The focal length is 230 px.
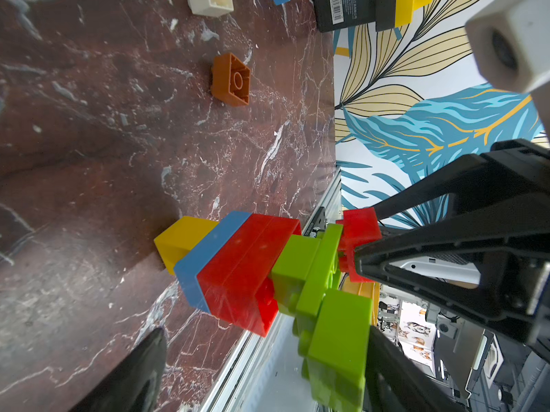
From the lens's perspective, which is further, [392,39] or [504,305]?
[392,39]

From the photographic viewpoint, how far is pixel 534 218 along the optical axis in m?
0.096

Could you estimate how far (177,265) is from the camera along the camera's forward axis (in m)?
0.135

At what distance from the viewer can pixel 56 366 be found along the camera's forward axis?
0.121 m

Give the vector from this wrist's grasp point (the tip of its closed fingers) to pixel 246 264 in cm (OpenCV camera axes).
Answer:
(-1.1, -1.9, 3.3)

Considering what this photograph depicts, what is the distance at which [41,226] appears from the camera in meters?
0.111

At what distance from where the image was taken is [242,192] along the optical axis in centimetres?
26.8

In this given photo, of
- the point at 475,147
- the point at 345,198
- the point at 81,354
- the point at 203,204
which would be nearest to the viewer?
the point at 81,354

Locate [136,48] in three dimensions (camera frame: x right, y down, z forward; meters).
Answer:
(-0.091, -0.096, 0.146)

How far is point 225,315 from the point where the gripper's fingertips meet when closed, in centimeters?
3.9

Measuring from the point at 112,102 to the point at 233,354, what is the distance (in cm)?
27.3

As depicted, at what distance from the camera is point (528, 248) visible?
9.6 cm

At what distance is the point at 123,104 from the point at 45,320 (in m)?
0.122

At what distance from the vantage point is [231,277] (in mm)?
122

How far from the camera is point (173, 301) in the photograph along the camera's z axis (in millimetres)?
190

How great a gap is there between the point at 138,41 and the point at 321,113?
433 mm

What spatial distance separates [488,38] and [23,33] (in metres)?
0.204

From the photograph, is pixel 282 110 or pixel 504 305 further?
pixel 282 110

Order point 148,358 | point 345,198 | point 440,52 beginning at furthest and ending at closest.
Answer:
1. point 345,198
2. point 440,52
3. point 148,358

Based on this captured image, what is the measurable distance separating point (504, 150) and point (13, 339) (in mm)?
277

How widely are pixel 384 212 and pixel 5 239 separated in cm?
20.4

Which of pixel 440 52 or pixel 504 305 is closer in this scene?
pixel 504 305

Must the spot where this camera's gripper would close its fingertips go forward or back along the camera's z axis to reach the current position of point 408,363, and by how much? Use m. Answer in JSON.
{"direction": "back", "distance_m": 0.021}

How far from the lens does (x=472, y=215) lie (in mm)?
110

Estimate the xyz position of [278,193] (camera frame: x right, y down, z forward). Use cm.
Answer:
(0.5, -1.8, 35.7)

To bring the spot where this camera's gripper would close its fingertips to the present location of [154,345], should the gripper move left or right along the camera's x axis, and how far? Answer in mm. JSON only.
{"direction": "left", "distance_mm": 39}

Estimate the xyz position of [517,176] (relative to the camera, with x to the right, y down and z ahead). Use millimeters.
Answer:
(118, -13, 119)
